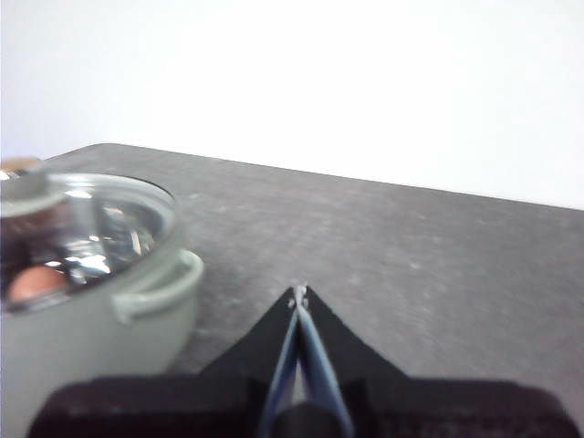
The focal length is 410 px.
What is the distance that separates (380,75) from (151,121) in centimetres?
54.6

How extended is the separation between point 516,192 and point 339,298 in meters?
0.429

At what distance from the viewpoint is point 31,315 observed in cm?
25.3

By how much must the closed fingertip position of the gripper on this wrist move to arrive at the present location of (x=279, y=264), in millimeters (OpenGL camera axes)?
(-26, -35, -407)

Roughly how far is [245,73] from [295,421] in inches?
31.81

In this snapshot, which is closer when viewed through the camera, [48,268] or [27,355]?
[27,355]

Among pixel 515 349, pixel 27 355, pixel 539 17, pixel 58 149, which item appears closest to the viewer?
pixel 27 355

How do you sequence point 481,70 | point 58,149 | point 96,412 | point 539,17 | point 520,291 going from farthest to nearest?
point 58,149 → point 481,70 → point 539,17 → point 520,291 → point 96,412

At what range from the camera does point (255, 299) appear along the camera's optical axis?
47.3 centimetres

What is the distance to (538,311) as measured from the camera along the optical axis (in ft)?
1.476

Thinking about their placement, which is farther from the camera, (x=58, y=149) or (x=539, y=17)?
(x=58, y=149)

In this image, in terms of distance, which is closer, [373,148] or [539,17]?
[539,17]

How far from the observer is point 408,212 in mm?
673

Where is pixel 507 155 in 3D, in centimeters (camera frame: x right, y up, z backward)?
(34.9, 10.4, -69.3)

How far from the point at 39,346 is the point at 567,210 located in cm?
73.1

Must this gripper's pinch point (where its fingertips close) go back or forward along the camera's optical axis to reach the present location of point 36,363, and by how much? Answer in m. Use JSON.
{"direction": "forward", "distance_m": 0.131}

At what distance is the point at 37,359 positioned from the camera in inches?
10.41

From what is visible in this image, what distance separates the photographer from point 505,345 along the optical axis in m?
0.405

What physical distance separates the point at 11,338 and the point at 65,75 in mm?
931

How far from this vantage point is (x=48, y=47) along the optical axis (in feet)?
3.187

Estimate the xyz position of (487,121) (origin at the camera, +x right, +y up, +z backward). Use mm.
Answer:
(311, 158, -682)

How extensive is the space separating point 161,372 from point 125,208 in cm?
18.0

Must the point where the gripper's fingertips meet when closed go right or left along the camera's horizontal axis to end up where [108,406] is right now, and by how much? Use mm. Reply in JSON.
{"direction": "left", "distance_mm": 24}

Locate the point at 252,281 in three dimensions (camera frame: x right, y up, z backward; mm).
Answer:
(-58, -78, -505)

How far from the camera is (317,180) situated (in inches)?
31.75

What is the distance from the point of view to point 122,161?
0.918 metres

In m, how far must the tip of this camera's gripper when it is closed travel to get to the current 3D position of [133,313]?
0.192
